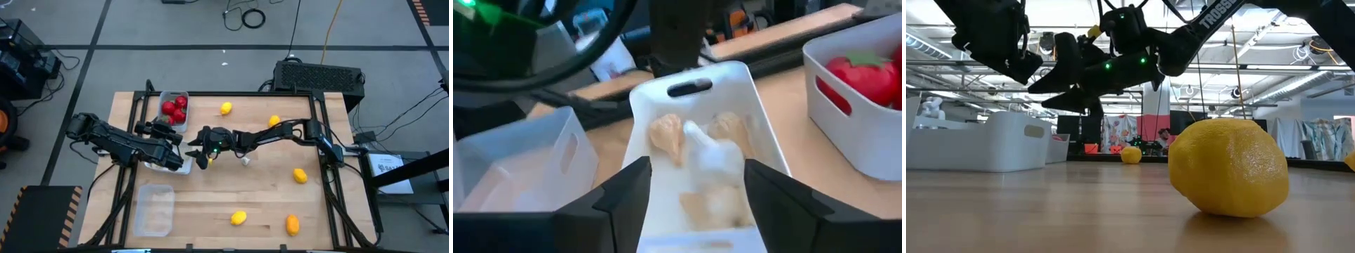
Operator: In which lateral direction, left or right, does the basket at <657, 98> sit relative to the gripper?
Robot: Should be left.
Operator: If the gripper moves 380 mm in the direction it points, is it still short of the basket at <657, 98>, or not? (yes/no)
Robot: No.
